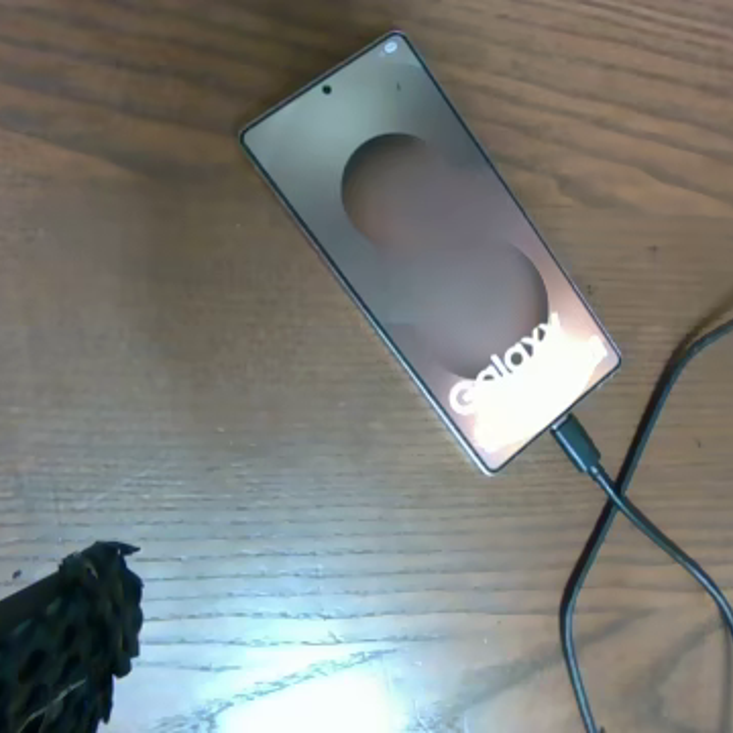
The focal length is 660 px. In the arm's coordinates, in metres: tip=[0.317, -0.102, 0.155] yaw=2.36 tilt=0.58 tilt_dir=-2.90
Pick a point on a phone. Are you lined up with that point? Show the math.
Phone: at (434, 253)
Spot straight below the gripper: (302, 469)
Error right in the image ≈ 0.050 m
Error up in the image ≈ 0.083 m
Image right, in the arm's axes = (cos(yaw), sin(yaw)) = (cos(2.36), sin(2.36)) = (-0.710, 0.704)
Image up, in the arm's axes = (-sin(yaw), cos(yaw)) = (-0.704, -0.710)
Move = error right * image right + error up * image up = 0.050 * (-0.710, 0.704) + 0.083 * (-0.704, -0.710) = (-0.094, -0.024) m
Goal = tip + move = (0.317, -0.102) + (-0.094, -0.024) = (0.223, -0.126) m
Length of the move = sqrt((-0.094)^2 + (-0.024)^2) = 0.097 m
Lined up (within 0.02 m)? 0.097 >= 0.02, so no
